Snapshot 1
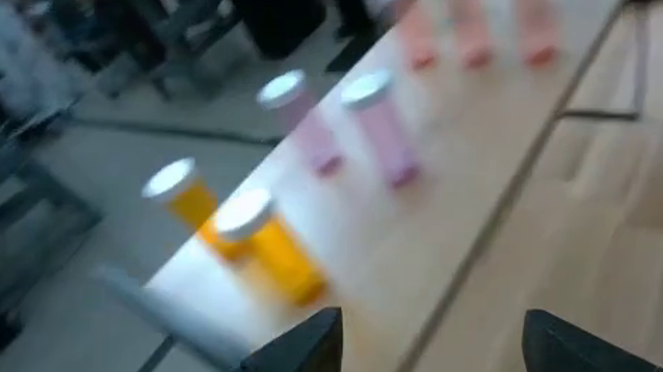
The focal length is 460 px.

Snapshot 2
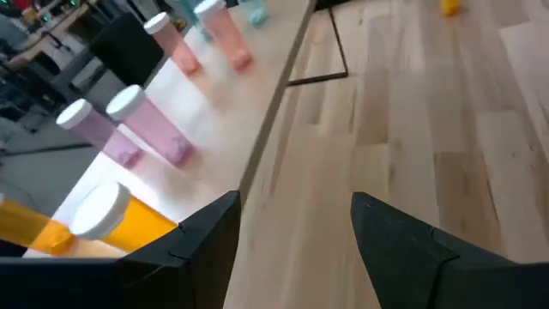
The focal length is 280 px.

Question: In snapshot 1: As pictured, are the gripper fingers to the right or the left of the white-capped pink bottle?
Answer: Left.

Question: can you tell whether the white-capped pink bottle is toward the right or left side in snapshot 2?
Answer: Left.

